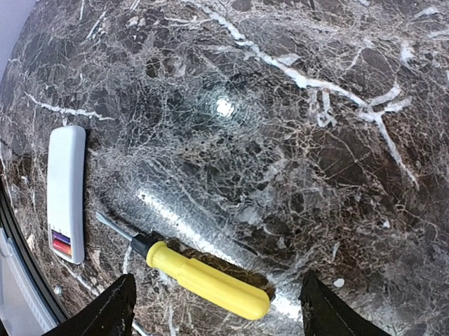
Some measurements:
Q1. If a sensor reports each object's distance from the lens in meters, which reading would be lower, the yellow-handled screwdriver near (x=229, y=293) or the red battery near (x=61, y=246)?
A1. the yellow-handled screwdriver

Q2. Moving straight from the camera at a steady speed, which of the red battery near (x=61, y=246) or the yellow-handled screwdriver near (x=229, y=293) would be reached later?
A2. the red battery

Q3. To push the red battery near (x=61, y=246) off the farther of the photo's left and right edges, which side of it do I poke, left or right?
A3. left

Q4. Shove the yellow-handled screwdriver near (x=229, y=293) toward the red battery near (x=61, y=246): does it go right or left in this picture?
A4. left

